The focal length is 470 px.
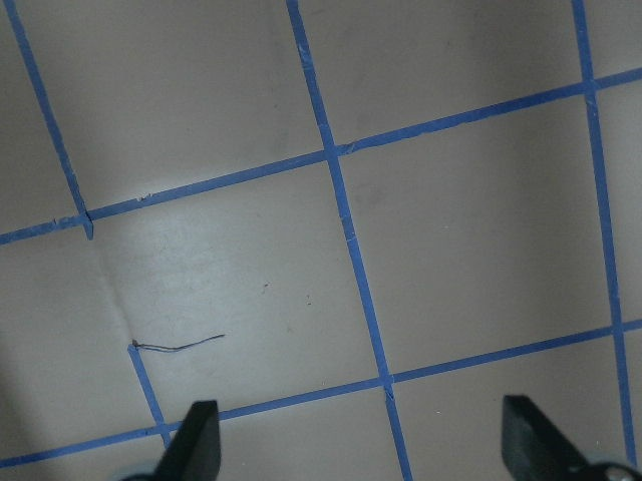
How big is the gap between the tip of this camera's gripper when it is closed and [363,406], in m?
0.358

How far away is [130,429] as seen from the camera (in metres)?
0.508

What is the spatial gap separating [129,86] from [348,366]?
0.344m

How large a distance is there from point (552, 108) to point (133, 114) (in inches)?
15.07

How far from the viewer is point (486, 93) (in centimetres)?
42.1

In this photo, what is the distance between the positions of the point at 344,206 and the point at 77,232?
0.263 metres

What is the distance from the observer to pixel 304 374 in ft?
1.604

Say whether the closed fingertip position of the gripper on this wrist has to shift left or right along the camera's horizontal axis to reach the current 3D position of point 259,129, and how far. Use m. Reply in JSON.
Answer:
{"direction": "left", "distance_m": 0.071}

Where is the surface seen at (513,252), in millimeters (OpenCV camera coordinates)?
(185, 11, 454)

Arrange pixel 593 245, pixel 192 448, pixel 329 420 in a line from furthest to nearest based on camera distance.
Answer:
pixel 329 420 > pixel 593 245 > pixel 192 448

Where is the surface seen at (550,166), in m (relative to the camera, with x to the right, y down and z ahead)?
(0.212, -0.069, 0.435)

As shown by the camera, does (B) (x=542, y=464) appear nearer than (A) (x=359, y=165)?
Yes

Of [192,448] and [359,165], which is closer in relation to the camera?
[192,448]

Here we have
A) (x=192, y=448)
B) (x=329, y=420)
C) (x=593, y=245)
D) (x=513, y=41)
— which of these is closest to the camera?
(x=192, y=448)

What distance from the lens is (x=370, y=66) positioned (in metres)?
0.417

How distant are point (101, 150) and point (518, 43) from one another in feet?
1.285

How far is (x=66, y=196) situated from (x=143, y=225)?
0.257 feet

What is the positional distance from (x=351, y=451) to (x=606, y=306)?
0.304 m

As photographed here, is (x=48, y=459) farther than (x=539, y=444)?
Yes

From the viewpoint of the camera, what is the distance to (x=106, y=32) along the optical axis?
1.360ft

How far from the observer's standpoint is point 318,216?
45.0cm

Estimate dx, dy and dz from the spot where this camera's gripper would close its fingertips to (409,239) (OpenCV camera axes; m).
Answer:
(0.072, -0.058, 0.293)

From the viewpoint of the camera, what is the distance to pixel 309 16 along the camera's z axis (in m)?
0.409

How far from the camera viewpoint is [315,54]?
16.38 inches

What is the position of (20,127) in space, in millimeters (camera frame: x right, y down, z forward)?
(-284, -106, 435)

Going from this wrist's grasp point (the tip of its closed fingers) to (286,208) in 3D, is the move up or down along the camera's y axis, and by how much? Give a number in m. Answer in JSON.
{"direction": "up", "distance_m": 0.088}

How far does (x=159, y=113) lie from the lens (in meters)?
0.430
